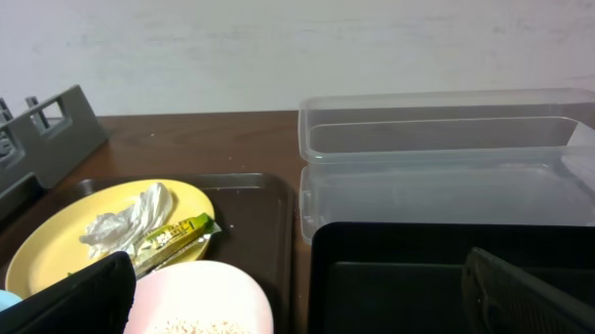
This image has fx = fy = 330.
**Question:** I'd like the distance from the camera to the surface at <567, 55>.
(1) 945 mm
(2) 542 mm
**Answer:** 2

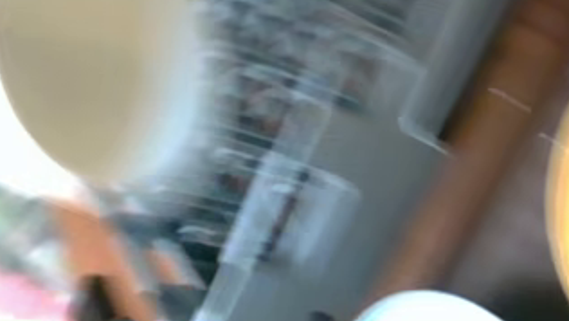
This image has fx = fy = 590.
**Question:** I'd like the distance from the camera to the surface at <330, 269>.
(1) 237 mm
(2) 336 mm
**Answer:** 2

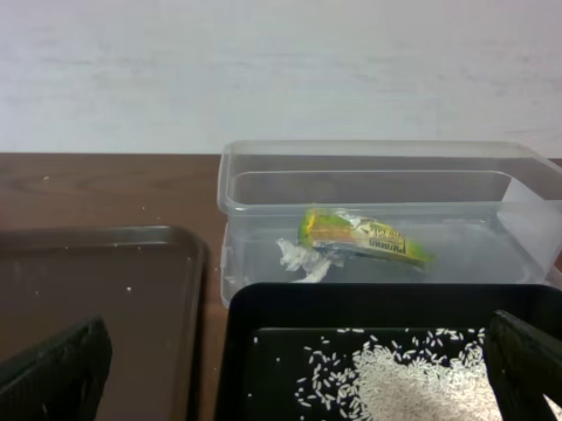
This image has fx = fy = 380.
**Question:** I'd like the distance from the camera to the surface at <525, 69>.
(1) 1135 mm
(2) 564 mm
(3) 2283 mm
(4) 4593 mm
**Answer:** 2

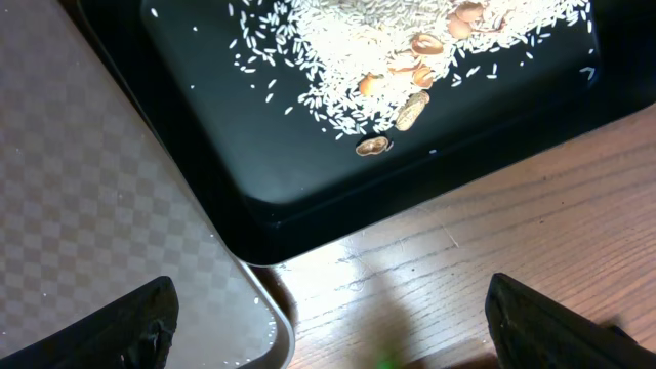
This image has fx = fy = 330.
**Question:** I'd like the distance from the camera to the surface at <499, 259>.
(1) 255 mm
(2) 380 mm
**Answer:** 1

